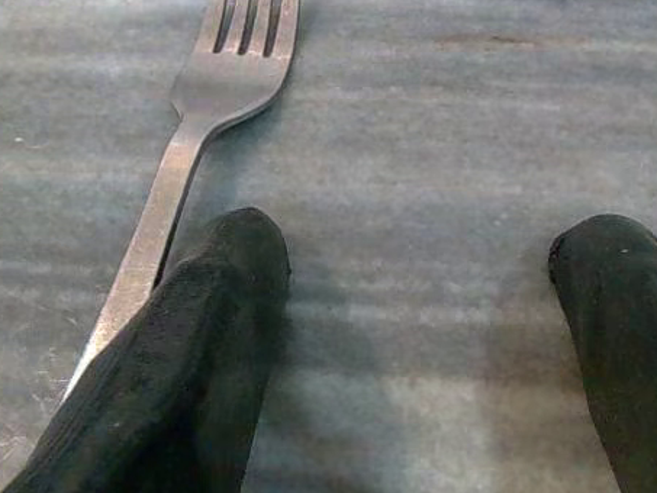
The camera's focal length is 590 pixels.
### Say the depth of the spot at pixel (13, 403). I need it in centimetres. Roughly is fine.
About 10 centimetres from the camera.

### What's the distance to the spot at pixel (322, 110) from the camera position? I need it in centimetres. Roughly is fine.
12 centimetres from the camera.

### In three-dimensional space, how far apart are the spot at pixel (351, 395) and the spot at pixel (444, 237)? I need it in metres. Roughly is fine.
About 0.03 metres.

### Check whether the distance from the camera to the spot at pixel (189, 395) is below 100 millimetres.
Yes.

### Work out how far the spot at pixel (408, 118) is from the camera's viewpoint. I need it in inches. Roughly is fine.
The depth is 5 inches.

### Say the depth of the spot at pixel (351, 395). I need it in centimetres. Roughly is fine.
Roughly 9 centimetres from the viewpoint.

